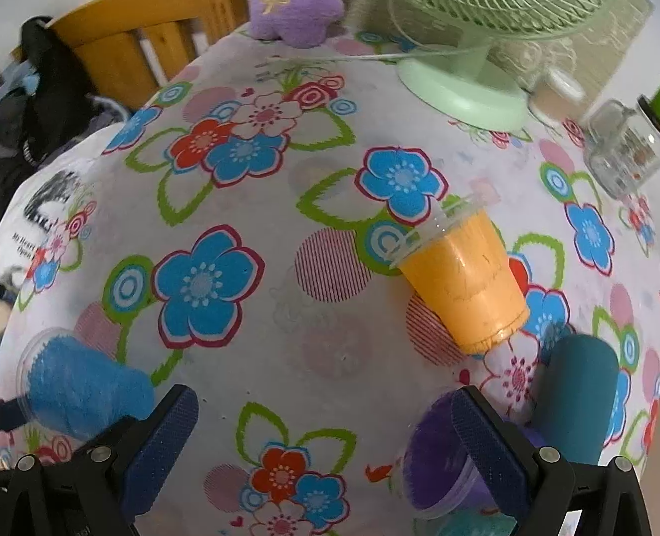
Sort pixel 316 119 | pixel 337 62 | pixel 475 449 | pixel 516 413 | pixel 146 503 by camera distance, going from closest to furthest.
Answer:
pixel 146 503 → pixel 475 449 → pixel 516 413 → pixel 316 119 → pixel 337 62

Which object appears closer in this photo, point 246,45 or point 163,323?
point 163,323

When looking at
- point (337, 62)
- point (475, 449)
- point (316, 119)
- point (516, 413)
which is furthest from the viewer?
point (337, 62)

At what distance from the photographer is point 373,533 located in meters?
0.145

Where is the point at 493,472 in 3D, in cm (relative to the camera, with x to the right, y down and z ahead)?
(5.1, 6.0, 6.8)

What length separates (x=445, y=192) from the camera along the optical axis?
245 millimetres

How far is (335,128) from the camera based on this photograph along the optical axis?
0.885 feet

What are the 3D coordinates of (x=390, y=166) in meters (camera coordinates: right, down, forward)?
(0.053, -0.089, 0.254)

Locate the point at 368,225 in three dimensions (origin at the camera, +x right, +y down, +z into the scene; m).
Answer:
(0.029, -0.033, 0.229)

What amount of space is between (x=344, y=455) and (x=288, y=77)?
1.225 feet

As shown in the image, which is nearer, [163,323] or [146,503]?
[146,503]

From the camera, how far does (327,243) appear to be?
22.3 centimetres

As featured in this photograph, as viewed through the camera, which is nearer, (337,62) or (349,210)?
(349,210)

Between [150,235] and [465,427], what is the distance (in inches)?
10.00

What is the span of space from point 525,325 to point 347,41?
413mm

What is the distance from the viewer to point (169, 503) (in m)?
0.146

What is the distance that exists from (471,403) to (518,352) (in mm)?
139

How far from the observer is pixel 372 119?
0.278m

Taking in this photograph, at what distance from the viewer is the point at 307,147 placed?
0.853 feet

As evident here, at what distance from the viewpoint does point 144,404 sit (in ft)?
0.472

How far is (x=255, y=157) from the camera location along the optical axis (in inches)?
10.04

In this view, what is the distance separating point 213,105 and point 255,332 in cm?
25.4

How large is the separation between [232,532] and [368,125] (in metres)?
0.357
